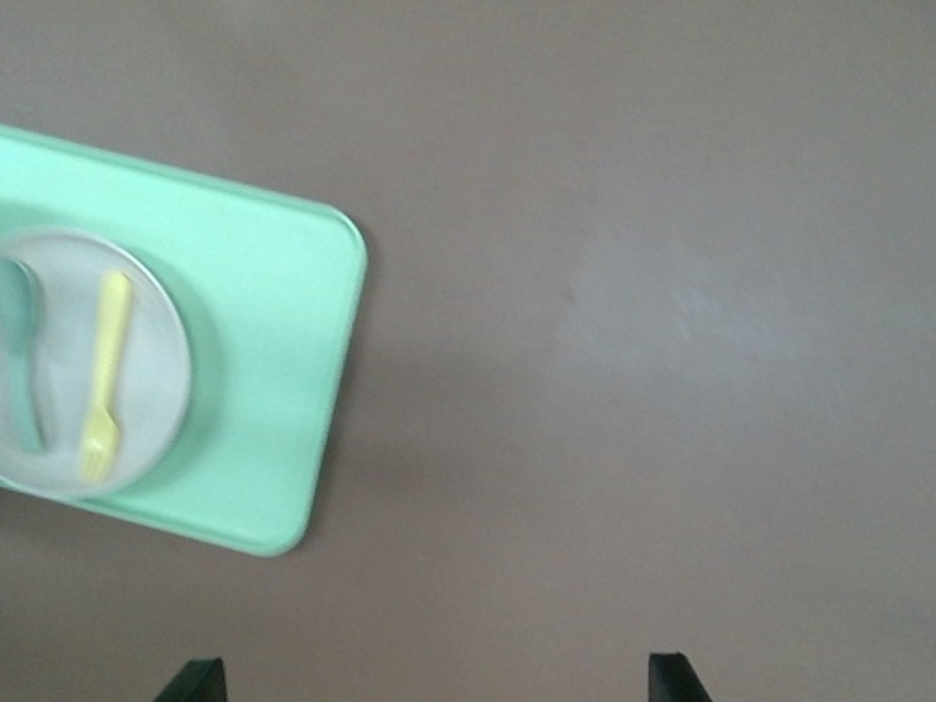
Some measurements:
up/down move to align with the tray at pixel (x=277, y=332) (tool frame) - up 7.2 centimeters
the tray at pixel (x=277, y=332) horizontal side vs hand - left
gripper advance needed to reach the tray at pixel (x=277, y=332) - 38.1 centimeters
